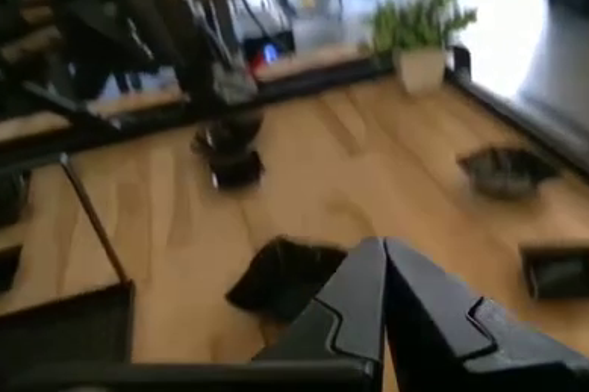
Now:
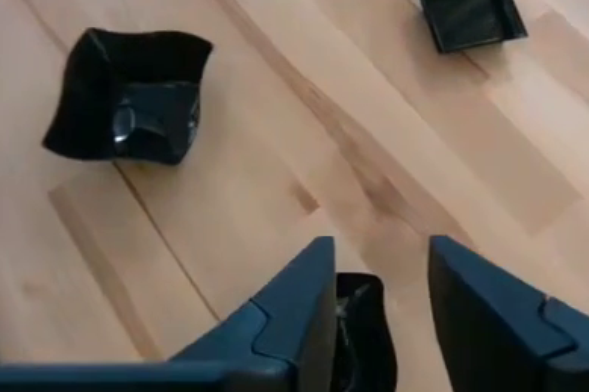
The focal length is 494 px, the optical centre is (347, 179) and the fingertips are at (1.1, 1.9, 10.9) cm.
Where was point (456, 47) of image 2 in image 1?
[548, 295]
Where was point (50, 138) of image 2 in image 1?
[229, 294]
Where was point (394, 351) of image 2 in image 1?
out of view
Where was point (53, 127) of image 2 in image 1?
[234, 289]
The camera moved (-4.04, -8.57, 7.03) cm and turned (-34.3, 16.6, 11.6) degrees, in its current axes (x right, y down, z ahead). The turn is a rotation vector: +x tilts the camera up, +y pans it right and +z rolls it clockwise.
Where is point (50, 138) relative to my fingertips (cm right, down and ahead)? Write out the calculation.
In image 1: (229, 294)
Lens distortion: small
With the camera's turn undone = (229, 294) rotated by (34.3, -16.6, -11.6) degrees = (49, 26)
Disparity in y = 26 - 138 = -112 px
Pixels from centre = 26 - 179 = -153 px
Depth = (focal length · move down - pixels from centre · move ahead) / disparity = (494 · (-8.57) - (-153) · 7.03) / (-112) = (-4233.58 - (-1075.59)) / (-112) = -3157.99 / (-112) = 28.2 cm
Right of the camera = (x - centre x) · depth / focal length = (50 - 347) · 28.2 / 494 = -17.0 cm
Down from the camera = (y - centre y) · depth / focal length = (138 - 179) · 28.2 / 494 = -2.3 cm
Offset = (right, down, depth) - fingertips = (-17.0, -2.3, 28.2) - (1.1, 1.9, 10.9) = (-18.1, -4.2, 17.3) cm
Between the fingers? no
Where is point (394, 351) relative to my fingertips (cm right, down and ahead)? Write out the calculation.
In image 1: out of view, so can't triangulate
Depth ≈ 25.4 cm
Right of the camera = (x - centre x) · depth / focal length = (394 - 347) · 25.4 / 494 = 2.4 cm
Down from the camera = (y - centre y) · depth / focal length = (351 - 179) · 25.4 / 494 = 8.8 cm
Offset = (right, down, depth) - fingertips = (2.4, 8.8, 25.4) - (1.1, 1.9, 10.9) = (1.3, 6.9, 14.5) cm
Between the fingers? no
